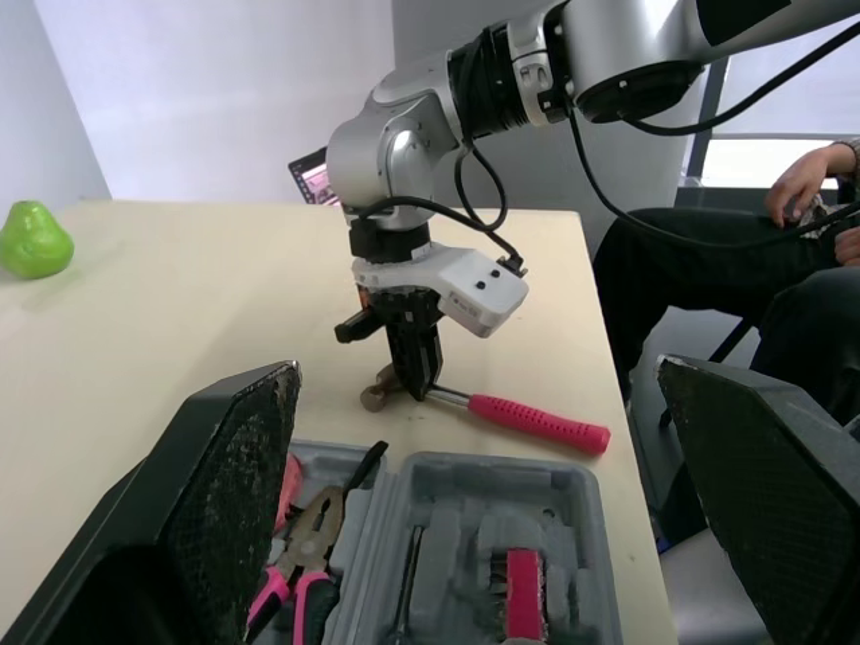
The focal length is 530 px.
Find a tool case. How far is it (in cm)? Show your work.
Position in the image: (479, 507)
Edge pixels: (335, 548), (608, 548)
Span in the image = 608 − 335 = 273 px
True span ≈ 14.2 cm
Depth = focal length × true span ÷ span in the image = 530 × 14.2 ÷ 273 = 27.6 cm
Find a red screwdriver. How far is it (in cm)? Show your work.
Position in the image: (589, 437)
Edge pixels: (427, 393), (607, 443)
Span in the image = √((607 − 427)² + (443 − 393)²) = 187 px
True span ≈ 13.0 cm
Depth = focal length × true span ÷ span in the image = 530 × 13.0 ÷ 187 = 36.8 cm
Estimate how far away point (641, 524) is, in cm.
30.1
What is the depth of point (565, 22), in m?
0.282
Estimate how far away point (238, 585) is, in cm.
7.1
